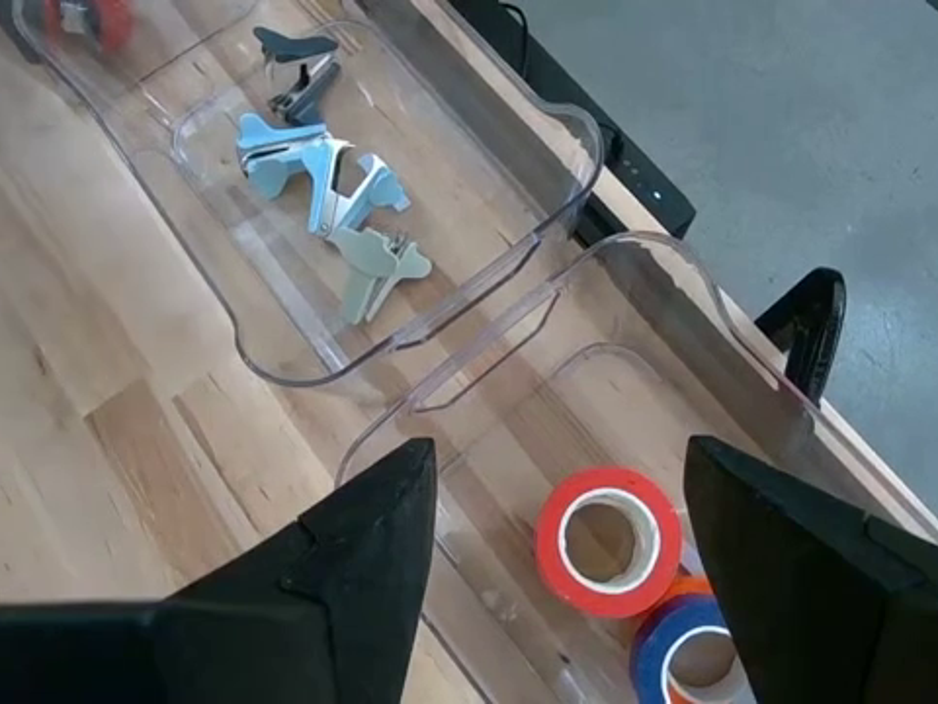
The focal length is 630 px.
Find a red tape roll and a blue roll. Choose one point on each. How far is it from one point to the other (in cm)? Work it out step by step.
Red tape roll: pixel (612, 487), depth: about 26.8 cm
Blue roll: pixel (686, 616), depth: about 25.2 cm
Offset in the image plane: about 5.5 cm
Depth offset = 26.8 - 25.2 = 1.6 cm
Total distance = sqrt(offset in the image plane^2 + depth offset^2) = sqrt(5.5^2 + 1.6^2) = 5.7 cm
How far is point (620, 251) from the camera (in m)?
0.330
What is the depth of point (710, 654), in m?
0.284
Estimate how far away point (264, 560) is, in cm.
6.5
